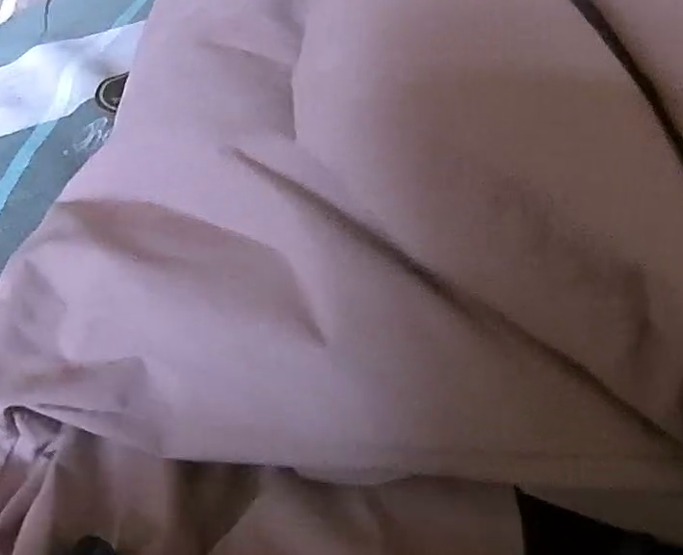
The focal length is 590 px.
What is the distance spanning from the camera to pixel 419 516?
0.11 metres

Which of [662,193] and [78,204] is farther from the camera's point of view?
[78,204]

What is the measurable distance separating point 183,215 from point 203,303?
0.02m

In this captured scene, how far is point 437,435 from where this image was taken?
0.09m

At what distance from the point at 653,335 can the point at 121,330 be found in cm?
9.2

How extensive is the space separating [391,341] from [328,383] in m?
0.01

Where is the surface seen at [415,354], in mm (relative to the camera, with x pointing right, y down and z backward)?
(12, 12, -92)

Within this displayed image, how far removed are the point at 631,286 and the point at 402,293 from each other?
0.117 feet

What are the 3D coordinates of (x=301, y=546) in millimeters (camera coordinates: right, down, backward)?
(-8, 50, -103)

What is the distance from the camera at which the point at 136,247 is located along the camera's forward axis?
114 millimetres

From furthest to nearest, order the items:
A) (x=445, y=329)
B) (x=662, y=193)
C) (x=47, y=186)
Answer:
1. (x=47, y=186)
2. (x=445, y=329)
3. (x=662, y=193)

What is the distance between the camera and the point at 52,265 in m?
0.12

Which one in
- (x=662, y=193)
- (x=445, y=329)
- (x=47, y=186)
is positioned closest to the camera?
(x=662, y=193)

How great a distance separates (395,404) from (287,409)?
19mm

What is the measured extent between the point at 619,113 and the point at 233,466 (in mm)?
98

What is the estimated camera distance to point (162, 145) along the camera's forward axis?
129 millimetres

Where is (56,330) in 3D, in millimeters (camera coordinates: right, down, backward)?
(-59, 9, -113)

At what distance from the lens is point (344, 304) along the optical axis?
0.10m

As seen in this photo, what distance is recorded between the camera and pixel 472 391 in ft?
0.29

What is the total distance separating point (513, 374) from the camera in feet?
0.29

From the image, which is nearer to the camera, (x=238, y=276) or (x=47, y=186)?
(x=238, y=276)

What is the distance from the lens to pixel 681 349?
2.85 inches

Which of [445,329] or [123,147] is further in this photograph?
[123,147]
